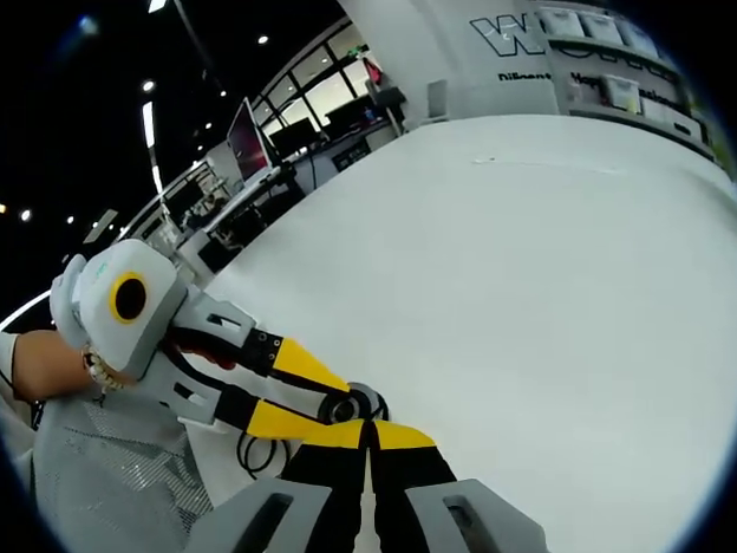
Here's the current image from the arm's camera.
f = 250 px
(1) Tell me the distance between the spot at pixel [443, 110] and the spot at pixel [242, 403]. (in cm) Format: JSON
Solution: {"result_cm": 227.2}
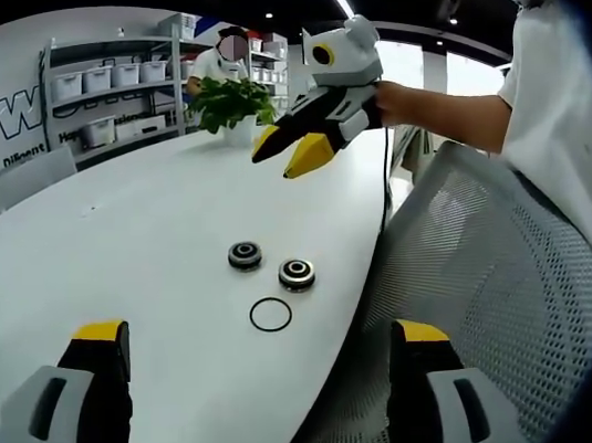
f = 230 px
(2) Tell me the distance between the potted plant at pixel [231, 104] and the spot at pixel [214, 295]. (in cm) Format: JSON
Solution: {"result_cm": 78.6}
